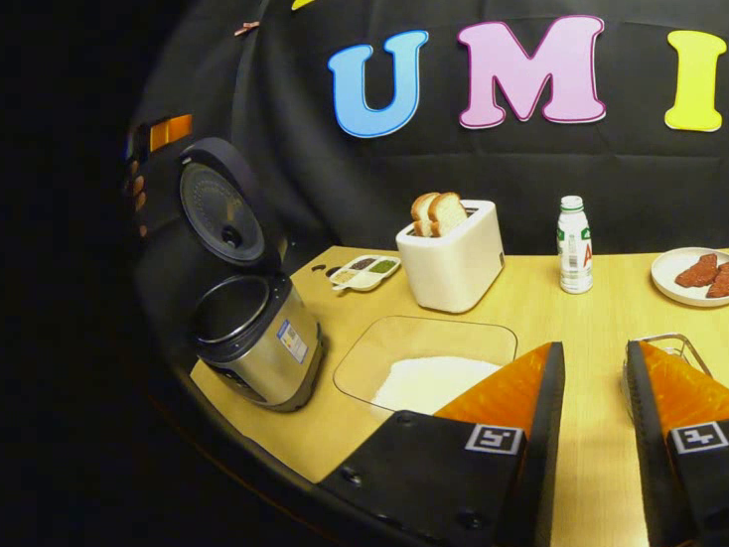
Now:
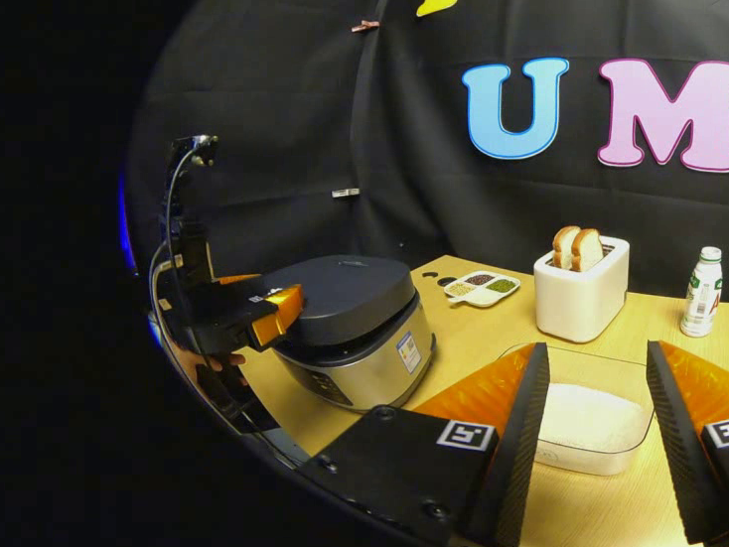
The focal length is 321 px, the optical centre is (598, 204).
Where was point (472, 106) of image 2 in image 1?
[337, 89]
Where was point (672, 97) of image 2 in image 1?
[530, 54]
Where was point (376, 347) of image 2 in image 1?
[258, 338]
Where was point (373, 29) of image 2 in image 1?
[253, 29]
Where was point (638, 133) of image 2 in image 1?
[497, 93]
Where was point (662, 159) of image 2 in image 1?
[524, 115]
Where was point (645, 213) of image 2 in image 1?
[512, 173]
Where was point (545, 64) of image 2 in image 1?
[406, 37]
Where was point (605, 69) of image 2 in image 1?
[463, 35]
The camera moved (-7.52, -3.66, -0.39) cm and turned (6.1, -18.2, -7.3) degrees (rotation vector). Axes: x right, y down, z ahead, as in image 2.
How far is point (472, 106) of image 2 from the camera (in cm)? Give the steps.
In image 1: (337, 89)
Lens distortion: too large to triangulate
Depth by eye ≈ 84.0 cm
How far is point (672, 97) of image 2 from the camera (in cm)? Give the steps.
In image 1: (530, 54)
Lens distortion: too large to triangulate
Depth by eye ≈ 73.7 cm
